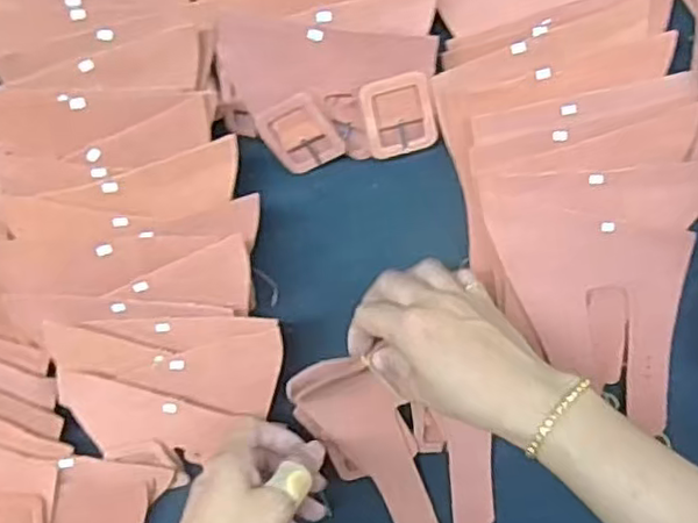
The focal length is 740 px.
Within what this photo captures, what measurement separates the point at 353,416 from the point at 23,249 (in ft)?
0.795

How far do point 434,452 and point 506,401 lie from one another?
0.137 m

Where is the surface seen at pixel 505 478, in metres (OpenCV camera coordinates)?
(0.115, 0.159, 0.529)

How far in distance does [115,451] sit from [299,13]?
318 millimetres

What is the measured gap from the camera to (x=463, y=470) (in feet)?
1.707

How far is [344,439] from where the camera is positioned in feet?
1.681

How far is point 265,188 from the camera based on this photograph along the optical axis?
0.528 m

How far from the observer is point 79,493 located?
1.704ft

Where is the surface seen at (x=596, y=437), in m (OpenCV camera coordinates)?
(0.127, 0.090, 0.370)

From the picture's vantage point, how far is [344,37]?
1.545ft

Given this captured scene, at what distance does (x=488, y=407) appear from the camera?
401 millimetres

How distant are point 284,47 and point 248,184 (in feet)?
0.327

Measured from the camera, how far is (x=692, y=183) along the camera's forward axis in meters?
0.500

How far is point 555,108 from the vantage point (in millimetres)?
488

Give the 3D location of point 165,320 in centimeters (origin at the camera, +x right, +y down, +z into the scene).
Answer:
(-11.8, 3.9, 48.7)

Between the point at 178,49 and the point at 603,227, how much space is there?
11.81 inches

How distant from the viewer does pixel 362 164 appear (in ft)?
1.714

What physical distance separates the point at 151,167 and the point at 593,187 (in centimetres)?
28.6
